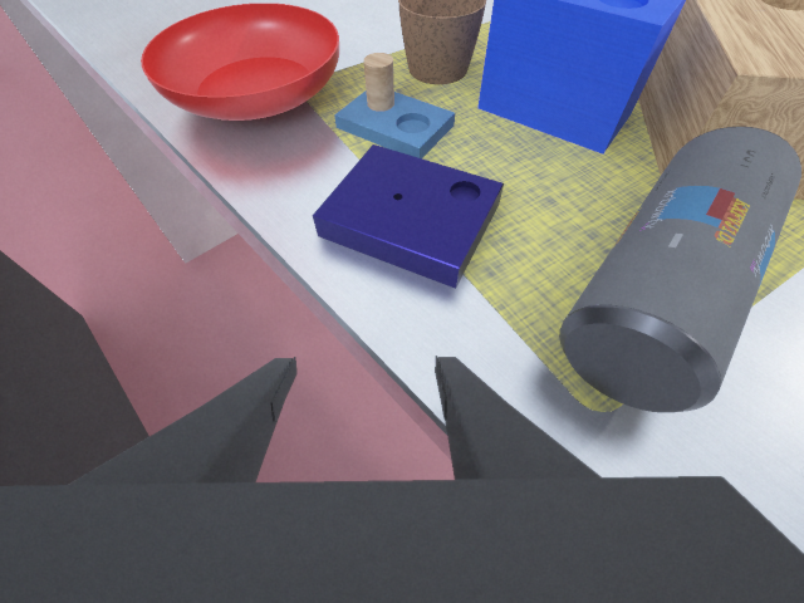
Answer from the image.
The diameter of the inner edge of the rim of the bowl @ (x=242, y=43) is 12.7 cm.
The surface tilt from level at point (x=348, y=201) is 0 deg.
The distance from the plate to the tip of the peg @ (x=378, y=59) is 2.8 cm.
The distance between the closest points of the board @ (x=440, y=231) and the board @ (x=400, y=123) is 1.6 cm.
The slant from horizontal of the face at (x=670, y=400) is 90 deg.
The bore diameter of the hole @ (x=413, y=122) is 2.2 cm.
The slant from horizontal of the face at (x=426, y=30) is 84 deg.
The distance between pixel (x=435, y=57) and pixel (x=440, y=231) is 16.0 cm.
